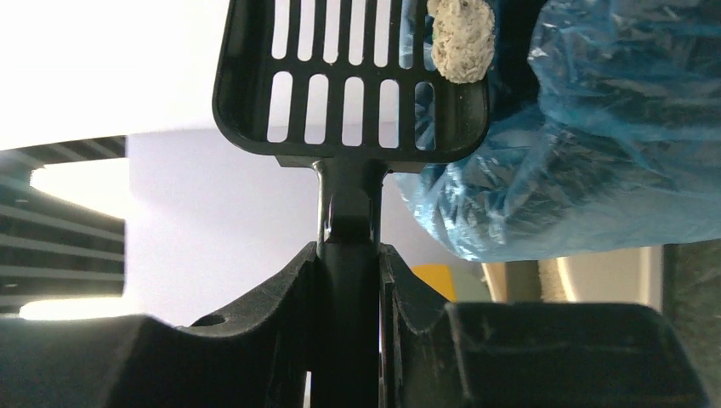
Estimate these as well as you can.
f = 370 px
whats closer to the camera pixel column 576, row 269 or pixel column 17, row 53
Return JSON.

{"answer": "pixel column 576, row 269"}

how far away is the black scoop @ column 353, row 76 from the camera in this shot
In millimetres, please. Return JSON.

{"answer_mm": 157}

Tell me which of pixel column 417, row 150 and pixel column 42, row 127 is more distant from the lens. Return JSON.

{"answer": "pixel column 42, row 127"}

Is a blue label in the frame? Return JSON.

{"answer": false}

